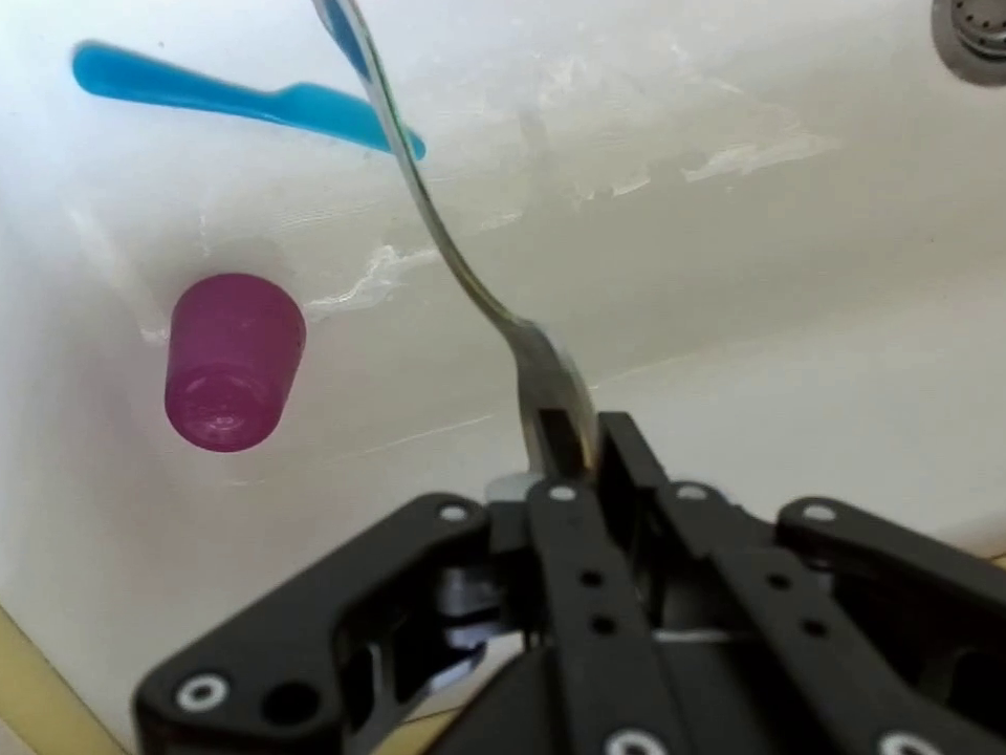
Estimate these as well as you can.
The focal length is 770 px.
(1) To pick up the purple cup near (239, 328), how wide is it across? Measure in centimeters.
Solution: ~6.6 centimeters
